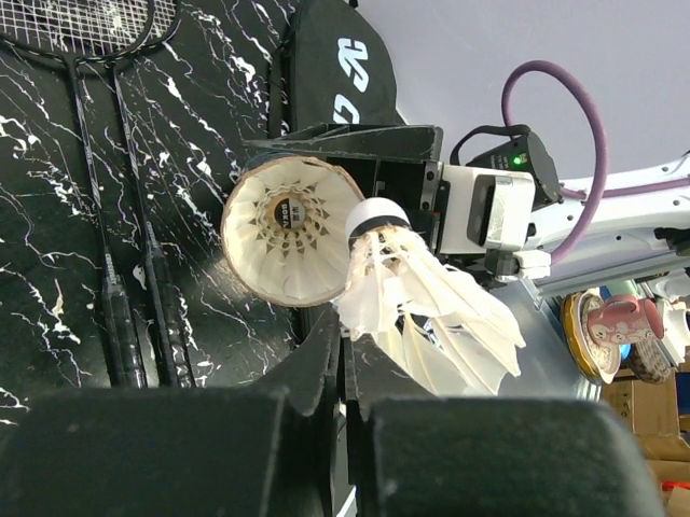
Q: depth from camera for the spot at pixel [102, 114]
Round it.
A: 46 centimetres
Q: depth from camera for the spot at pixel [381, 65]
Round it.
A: 78 centimetres
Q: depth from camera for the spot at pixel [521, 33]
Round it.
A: 70 centimetres
